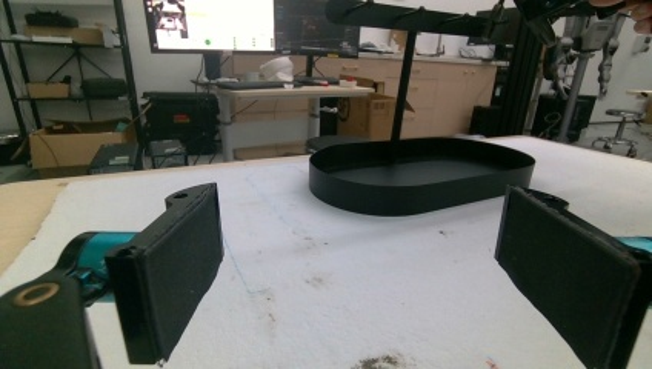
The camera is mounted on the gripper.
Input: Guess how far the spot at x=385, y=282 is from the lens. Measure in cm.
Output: Approximately 22.6cm
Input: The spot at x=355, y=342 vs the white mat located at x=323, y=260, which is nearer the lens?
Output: The spot at x=355, y=342
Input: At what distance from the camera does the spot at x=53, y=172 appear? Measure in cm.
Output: Approximately 193.2cm
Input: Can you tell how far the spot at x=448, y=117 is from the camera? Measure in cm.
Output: Approximately 281.2cm
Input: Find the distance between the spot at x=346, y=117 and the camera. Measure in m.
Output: Approximately 2.223m
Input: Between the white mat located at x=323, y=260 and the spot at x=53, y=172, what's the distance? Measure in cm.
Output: Approximately 232.1cm
